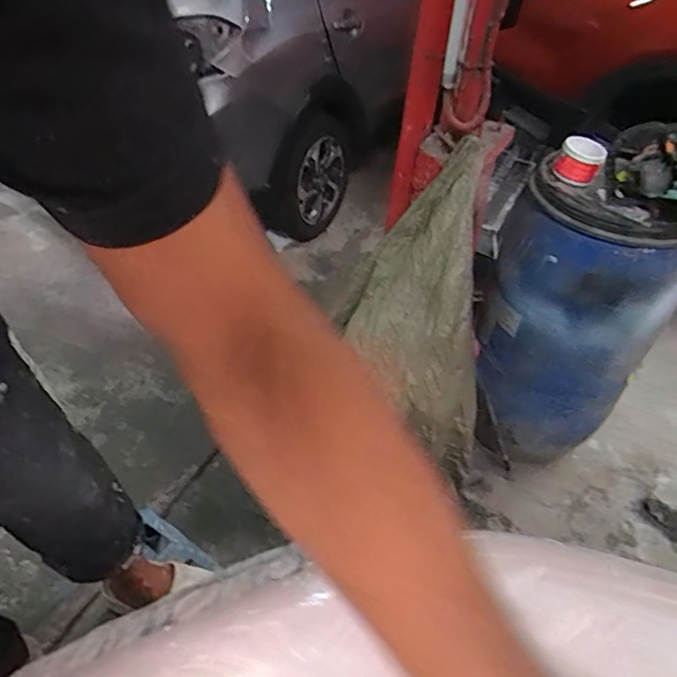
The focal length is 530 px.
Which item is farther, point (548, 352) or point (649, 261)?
point (548, 352)

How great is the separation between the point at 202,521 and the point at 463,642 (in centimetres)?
159.8

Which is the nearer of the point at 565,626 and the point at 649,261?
the point at 565,626

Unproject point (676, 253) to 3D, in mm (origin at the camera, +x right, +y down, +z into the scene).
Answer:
(745, -188, 1165)

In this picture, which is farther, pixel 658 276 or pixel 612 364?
pixel 612 364

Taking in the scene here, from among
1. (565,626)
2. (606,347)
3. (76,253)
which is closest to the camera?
(565,626)

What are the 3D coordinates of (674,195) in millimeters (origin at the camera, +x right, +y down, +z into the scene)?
(738, -315, 1164)

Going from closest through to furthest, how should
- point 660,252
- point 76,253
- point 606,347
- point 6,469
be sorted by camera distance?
point 6,469 → point 660,252 → point 606,347 → point 76,253

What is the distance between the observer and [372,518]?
0.218 m

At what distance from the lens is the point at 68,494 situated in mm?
650

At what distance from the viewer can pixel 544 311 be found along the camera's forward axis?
4.400ft

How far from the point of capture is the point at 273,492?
0.240 metres

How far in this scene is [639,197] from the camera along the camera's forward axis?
3.901 feet

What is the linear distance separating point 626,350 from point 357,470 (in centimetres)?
129.2

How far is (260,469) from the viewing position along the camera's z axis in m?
0.241

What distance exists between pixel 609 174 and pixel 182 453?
59.34 inches

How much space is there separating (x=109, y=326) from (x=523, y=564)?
2.179 meters

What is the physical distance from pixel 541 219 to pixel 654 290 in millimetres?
305

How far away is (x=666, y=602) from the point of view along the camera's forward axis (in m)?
0.327

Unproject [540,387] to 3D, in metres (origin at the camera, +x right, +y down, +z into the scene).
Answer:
(0.551, 0.134, 1.443)

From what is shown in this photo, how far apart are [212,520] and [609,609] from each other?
59.60 inches

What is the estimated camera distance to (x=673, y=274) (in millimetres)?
1224

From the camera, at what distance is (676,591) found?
33.4 cm
